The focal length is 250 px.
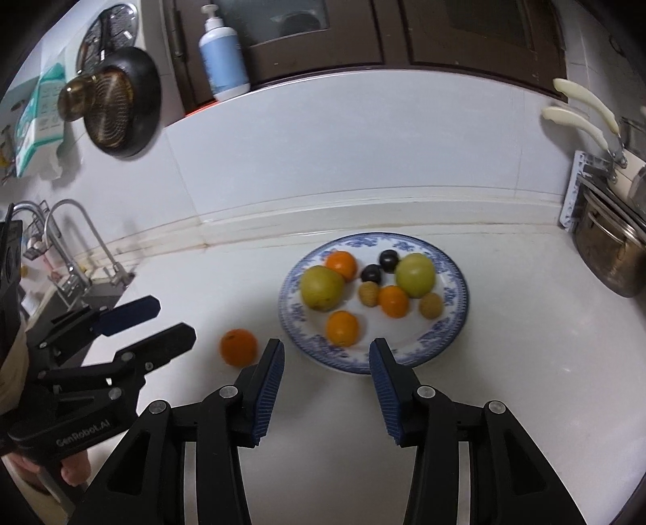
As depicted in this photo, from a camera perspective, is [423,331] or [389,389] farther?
[423,331]

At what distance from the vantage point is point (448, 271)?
276mm

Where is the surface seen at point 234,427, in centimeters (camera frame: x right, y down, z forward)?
(-2.8, 4.5, 6.1)

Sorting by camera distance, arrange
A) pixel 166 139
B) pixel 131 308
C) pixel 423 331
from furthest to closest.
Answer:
1. pixel 166 139
2. pixel 423 331
3. pixel 131 308

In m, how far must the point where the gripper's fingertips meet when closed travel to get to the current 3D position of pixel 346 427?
0.102

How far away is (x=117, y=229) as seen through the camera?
0.445m

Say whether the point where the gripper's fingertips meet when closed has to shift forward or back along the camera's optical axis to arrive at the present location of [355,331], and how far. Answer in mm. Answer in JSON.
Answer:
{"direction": "forward", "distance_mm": 98}

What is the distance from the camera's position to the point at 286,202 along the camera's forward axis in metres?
0.390

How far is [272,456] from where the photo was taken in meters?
0.165

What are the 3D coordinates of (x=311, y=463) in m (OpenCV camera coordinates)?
(-0.013, 0.149, 0.158)

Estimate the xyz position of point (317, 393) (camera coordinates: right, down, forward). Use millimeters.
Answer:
(-9, 105, 207)

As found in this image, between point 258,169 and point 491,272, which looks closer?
point 491,272

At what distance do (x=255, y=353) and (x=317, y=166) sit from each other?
0.271 meters

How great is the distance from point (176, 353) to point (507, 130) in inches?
18.70

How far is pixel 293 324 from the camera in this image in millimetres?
258

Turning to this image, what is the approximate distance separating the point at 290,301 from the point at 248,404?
0.709ft

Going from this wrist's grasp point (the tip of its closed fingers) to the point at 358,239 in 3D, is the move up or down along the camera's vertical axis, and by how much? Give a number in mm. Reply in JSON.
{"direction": "up", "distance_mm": 91}

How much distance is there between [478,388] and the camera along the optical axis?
17.9 cm

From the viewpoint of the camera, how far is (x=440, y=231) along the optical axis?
0.359 metres

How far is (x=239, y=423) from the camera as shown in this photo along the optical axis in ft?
0.207

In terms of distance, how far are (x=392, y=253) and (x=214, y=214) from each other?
32.1 cm

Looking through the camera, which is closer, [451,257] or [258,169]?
[451,257]

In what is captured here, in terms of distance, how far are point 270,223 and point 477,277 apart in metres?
0.326

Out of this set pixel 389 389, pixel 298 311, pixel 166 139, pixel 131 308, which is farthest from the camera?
pixel 166 139

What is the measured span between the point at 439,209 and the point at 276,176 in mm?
262

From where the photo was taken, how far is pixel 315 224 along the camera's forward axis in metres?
0.397

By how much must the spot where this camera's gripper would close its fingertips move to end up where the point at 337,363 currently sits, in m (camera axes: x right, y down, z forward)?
(0.008, 0.041, 0.085)
